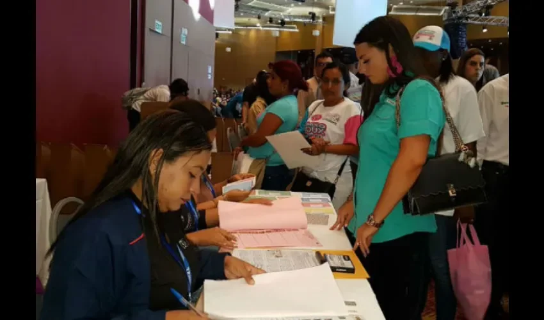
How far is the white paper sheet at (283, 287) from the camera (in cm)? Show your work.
Edges: (203, 293), (339, 290)
True span ≈ 33.9 cm
Span in the image = √((339 − 203)² + (293 − 290)²) = 136 px
Focal length ≈ 460 px
Distance from the camera = focal length × true span ÷ span in the image = 460 × 33.9 ÷ 136 = 114.7 cm
